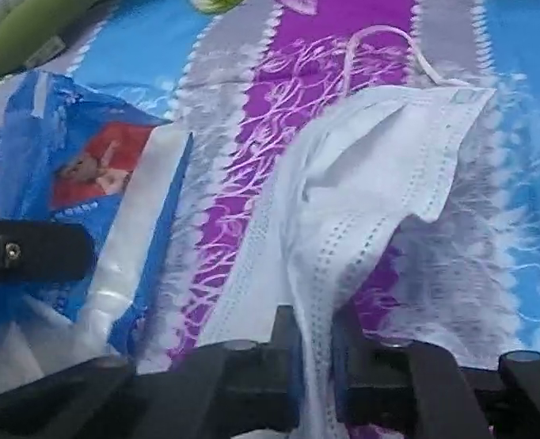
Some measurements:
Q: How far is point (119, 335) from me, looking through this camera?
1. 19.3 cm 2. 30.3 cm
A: 1
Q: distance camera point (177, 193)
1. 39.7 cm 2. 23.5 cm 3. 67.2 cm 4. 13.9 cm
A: 2
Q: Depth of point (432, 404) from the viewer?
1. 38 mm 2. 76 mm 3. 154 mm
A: 2
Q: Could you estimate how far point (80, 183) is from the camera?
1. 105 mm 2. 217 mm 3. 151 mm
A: 2
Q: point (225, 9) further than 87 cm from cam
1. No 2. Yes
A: 1
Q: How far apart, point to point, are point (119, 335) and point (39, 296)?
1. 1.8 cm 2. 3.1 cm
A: 2
